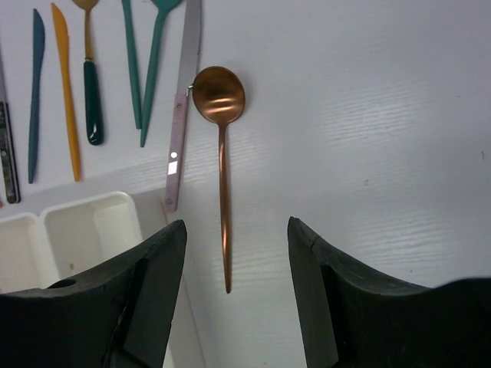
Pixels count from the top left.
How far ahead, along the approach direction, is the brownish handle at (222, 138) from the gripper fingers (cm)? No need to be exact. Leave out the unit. 14
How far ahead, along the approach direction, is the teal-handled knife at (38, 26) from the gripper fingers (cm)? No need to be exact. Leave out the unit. 26
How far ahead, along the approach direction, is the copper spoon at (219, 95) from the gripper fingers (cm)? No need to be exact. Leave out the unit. 15
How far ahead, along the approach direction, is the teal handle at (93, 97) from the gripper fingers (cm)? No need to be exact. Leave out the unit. 19
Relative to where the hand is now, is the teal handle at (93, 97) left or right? left
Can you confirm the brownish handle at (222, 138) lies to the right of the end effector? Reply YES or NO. NO
